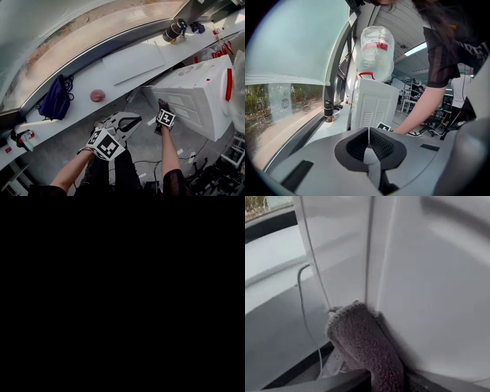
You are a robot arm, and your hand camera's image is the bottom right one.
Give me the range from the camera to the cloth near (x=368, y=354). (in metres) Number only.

0.072

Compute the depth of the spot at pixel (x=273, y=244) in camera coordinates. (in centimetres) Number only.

30.7

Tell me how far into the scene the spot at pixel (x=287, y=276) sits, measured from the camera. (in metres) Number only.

0.243

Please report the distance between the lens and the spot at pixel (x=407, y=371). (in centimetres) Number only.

7.0

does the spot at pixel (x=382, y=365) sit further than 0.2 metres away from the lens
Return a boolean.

False

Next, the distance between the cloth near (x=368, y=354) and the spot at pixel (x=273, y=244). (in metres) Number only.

0.375

